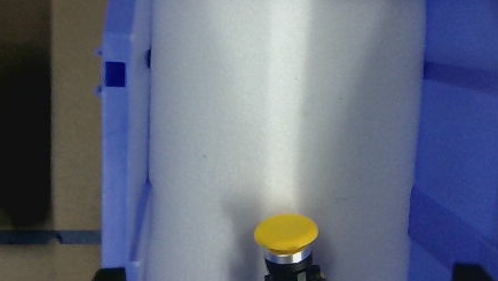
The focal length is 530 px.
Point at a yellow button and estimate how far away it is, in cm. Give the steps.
Location: (286, 234)
Edges: (254, 234), (317, 234)
Span in the image = 317 − 254 = 63 px
True span ≈ 3.8 cm
Depth = focal length × true span ÷ span in the image = 530 × 3.8 ÷ 63 = 32.0 cm
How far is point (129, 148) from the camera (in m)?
0.22
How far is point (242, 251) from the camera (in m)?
0.34
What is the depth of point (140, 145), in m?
0.27
